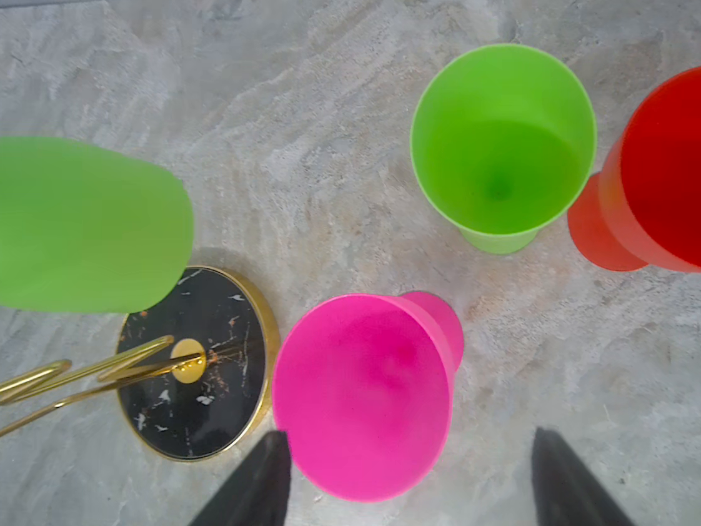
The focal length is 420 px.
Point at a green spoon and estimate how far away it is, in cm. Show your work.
Pixel: (44, 223)
Endpoints: (14, 307), (19, 137)
Span in pixels = √((19 − 14)² + (307 − 137)²) = 170 px
Physical span ≈ 6.9 cm
Distance = focal length × physical span / span in pixels = 420 × 6.9 / 170 = 17.0 cm
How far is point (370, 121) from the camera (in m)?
0.383
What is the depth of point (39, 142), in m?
0.186
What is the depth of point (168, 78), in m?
0.437
